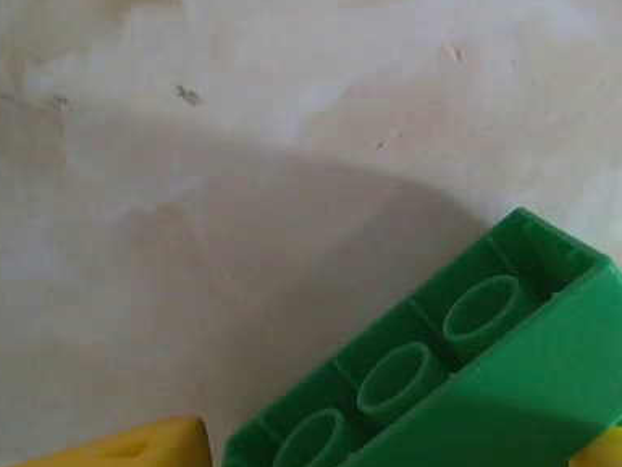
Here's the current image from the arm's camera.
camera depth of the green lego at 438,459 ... 76 mm
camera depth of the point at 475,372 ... 74 mm
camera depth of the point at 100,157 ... 110 mm
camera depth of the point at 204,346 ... 112 mm
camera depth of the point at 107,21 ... 107 mm
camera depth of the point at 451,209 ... 106 mm
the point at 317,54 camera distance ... 105 mm
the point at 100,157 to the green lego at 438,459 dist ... 72 mm
